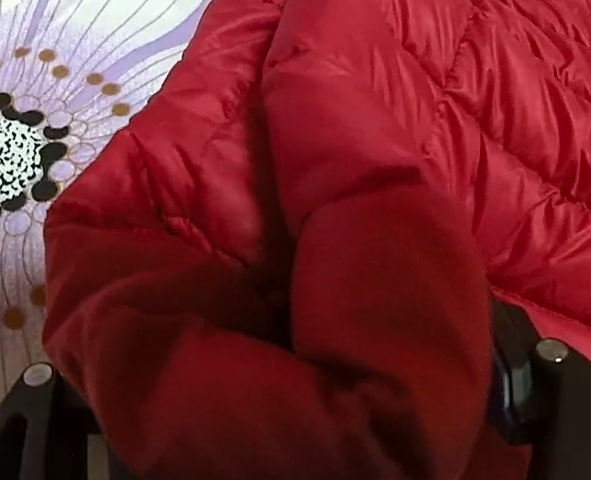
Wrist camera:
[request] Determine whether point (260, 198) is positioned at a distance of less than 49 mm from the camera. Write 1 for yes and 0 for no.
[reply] 0
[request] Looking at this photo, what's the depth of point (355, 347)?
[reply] About 65 mm
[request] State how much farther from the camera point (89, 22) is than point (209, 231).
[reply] About 33 mm
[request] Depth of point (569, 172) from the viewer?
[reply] About 129 mm
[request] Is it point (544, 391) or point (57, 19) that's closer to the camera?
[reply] Point (544, 391)
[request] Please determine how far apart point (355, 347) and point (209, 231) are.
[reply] About 50 mm
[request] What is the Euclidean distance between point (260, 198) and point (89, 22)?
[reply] About 104 mm
